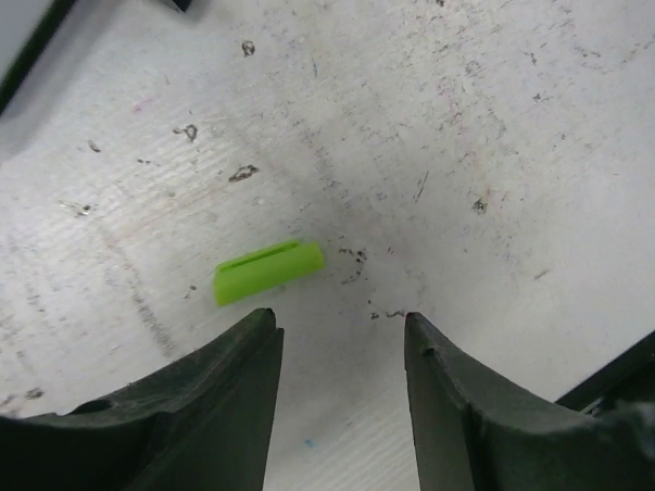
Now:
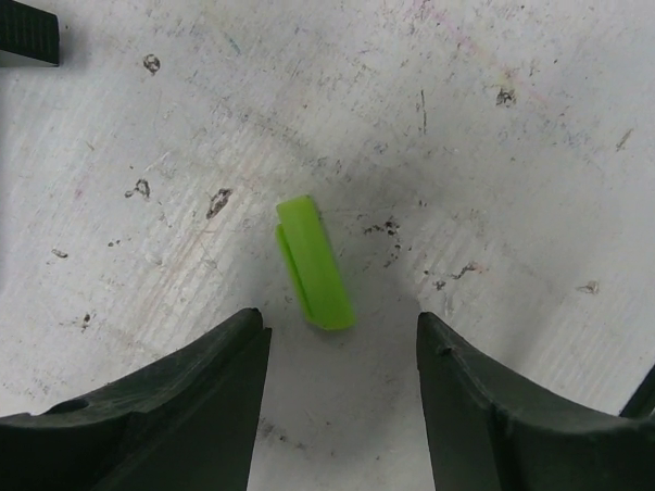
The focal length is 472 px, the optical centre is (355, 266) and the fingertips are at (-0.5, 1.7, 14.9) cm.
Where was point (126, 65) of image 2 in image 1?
[228, 39]
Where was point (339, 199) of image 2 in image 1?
[334, 217]
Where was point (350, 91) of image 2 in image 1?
[379, 146]
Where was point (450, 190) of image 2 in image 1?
[413, 251]
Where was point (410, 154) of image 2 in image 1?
[398, 211]
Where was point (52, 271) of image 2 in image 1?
[79, 157]
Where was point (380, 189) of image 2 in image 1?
[366, 225]
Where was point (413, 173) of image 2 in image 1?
[394, 225]
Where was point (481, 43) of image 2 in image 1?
[481, 162]
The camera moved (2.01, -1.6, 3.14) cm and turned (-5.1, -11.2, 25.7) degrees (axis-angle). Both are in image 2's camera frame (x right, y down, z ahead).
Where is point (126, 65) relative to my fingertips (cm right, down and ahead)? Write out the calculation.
In image 1: (228, 39)
Lens distortion: small
Without the rotation = (228, 39) rotated by (5.1, 11.2, -25.7) degrees = (224, 58)
Parallax in x = 224 - 126 = 98 px
Pixels from centre = 224 - 355 = -131 px
Depth = (focal length * move right - pixels from centre * move ahead) / parallax = (472 * 2.01 - (-131) * 3.14) / 98 = (948.72 - (-411.34)) / 98 = 1360.06 / 98 = 13.9 cm
Right of the camera = (x - centre x) * depth / focal length = (126 - 355) * 13.9 / 472 = -6.7 cm
Down from the camera = (y - centre y) * depth / focal length = (65 - 266) * 13.9 / 472 = -5.9 cm
Offset = (right, down, depth) - fingertips = (-6.7, -5.9, 13.9) - (-0.5, 1.7, 14.9) = (-6.2, -7.6, -1.0) cm
Between the fingers? no
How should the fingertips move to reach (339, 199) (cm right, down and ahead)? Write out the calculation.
In image 1: (334, 217)
Lens distortion: small
Without the rotation = (334, 217) rotated by (5.1, 11.2, -25.7) degrees = (395, 169)
Parallax in x = 395 - 339 = 56 px
Pixels from centre = 395 - 355 = 40 px
Depth = (focal length * move right - pixels from centre * move ahead) / parallax = (472 * 2.01 - 40 * 3.14) / 56 = (948.72 - 125.6) / 56 = 823.12 / 56 = 14.7 cm
Right of the camera = (x - centre x) * depth / focal length = (339 - 355) * 14.7 / 472 = -0.5 cm
Down from the camera = (y - centre y) * depth / focal length = (199 - 266) * 14.7 / 472 = -2.1 cm
Offset = (right, down, depth) - fingertips = (-0.5, -2.1, 14.7) - (-0.5, 1.7, 14.9) = (0.0, -3.8, -0.2) cm
Between the fingers? no
